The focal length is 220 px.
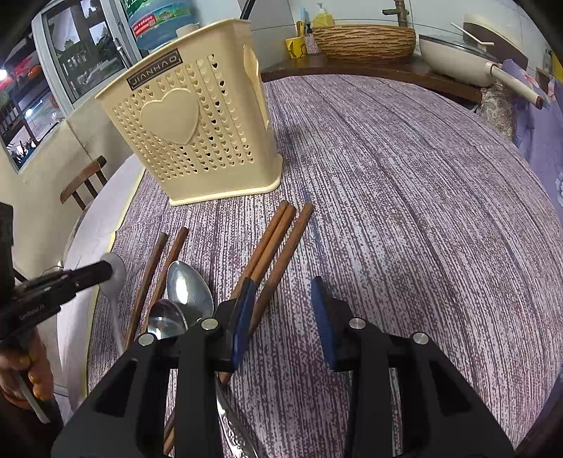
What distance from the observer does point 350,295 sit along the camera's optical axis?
128 millimetres

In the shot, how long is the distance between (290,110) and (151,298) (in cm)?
32.7

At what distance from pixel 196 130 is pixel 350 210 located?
0.459ft

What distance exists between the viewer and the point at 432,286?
115 mm

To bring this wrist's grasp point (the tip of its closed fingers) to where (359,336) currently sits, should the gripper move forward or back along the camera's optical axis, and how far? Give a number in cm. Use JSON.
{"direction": "back", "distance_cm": 6.1}

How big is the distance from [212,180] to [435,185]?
0.214 m

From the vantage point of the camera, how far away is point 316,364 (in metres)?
0.106

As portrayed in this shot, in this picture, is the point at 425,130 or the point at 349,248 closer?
the point at 349,248

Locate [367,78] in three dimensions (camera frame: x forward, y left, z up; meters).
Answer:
(0.389, -0.200, 0.349)

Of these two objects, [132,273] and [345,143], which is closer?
[132,273]

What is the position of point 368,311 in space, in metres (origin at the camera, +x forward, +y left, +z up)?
(0.118, -0.053, -0.051)

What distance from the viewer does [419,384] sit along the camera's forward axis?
43 millimetres

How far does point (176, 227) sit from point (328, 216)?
0.489 feet

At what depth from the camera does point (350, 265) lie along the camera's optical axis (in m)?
0.140

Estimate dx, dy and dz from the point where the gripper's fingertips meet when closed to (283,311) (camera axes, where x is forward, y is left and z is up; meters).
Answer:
(0.002, 0.000, -0.017)

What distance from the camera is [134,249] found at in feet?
0.656

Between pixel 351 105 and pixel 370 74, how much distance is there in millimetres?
347

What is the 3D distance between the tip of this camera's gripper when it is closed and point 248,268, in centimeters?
3.6

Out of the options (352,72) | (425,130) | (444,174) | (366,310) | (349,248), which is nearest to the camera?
(366,310)

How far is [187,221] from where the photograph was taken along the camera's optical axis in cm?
20.4

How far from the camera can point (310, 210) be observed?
0.572ft

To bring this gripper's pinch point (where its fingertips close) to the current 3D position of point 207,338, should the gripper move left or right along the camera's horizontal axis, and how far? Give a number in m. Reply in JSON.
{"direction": "left", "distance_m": 0.029}

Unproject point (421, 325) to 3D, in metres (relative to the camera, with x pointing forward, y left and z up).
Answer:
(0.103, -0.085, -0.060)

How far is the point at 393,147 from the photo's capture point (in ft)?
0.686

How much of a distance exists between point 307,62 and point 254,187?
2.362ft

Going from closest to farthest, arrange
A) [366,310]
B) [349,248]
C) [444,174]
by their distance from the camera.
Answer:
[366,310] → [349,248] → [444,174]

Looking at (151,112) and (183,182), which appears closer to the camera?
(151,112)
